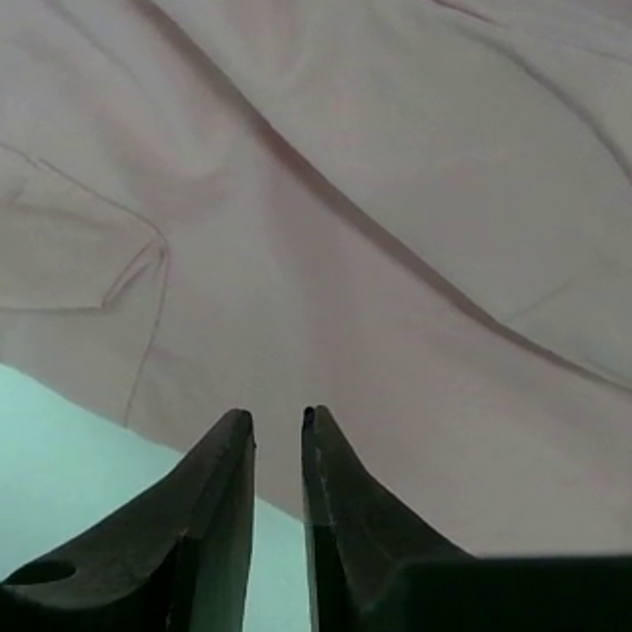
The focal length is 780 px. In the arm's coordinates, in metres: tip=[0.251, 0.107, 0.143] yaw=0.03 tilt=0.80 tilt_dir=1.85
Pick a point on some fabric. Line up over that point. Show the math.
Fabric: at (511, 157)
Spot straight below the gripper: (378, 344)
Error right in the picture ≈ 0.044 m
Error up in the picture ≈ 0.056 m
Picture right, in the arm's axes = (cos(yaw), sin(yaw)) = (cos(0.03), sin(0.03)) = (1.000, 0.030)
Picture up, in the arm's axes = (-sin(yaw), cos(yaw)) = (-0.030, 1.000)
Move = error right × picture right + error up × picture up = 0.044 × (1.000, 0.030) + 0.056 × (-0.030, 1.000) = (0.042, 0.057) m
Goal = tip + move = (0.251, 0.107) + (0.042, 0.057) = (0.293, 0.164) m
Distance to move = √(0.042² + 0.057²) = 0.071 m
Lined up already (within 0.02 m)? 0.071 ≥ 0.02, so no
